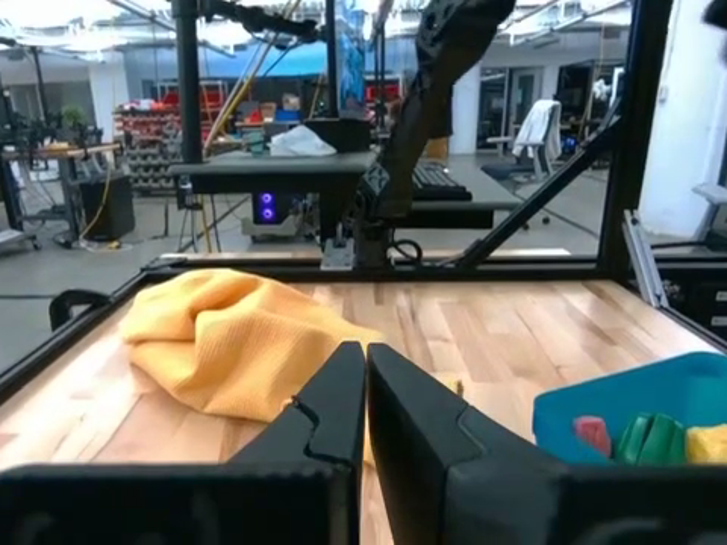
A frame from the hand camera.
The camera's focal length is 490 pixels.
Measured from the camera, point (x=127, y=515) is 3.4 centimeters away.
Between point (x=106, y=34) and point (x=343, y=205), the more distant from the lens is point (x=106, y=34).
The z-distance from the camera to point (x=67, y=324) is 59.0 centimeters.
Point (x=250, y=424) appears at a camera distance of 43.6 centimeters.
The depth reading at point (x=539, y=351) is 59.6 centimeters.
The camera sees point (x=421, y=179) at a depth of 119.9 centimeters.
